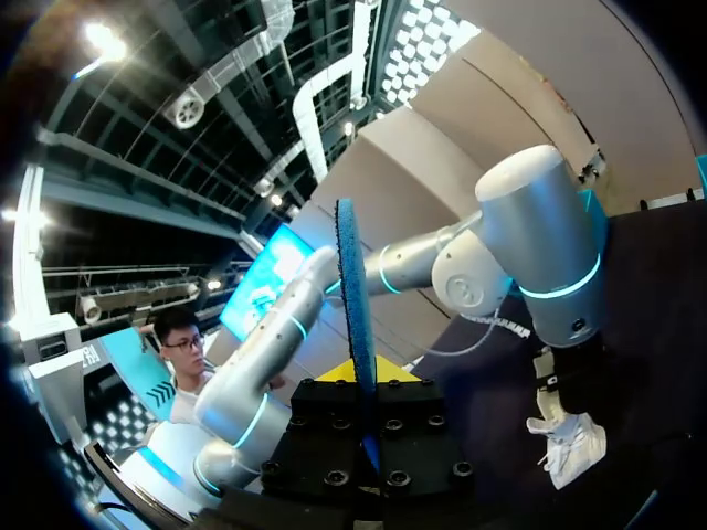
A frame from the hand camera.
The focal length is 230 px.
Question: Depth comparison between point (257,123) and point (198,130): which is farther?
a: point (257,123)
b: point (198,130)
Answer: a

Question: distance point (521,146) and point (257,123)
a: 5.87 meters
b: 10.78 meters
Answer: a

Question: Estimate how far from the lens point (415,334) is.
a: 0.62 meters
b: 1.14 meters
c: 3.87 meters
d: 2.10 meters
Answer: d

Question: how far away is point (528,388) from the camera in this shot
a: 0.85 meters
b: 0.40 meters
c: 0.19 meters
d: 1.79 meters
Answer: b

Question: How long would a straight line from point (384,341) to point (334,336) be?
a: 0.49 meters
b: 0.12 meters
c: 0.24 meters
Answer: a

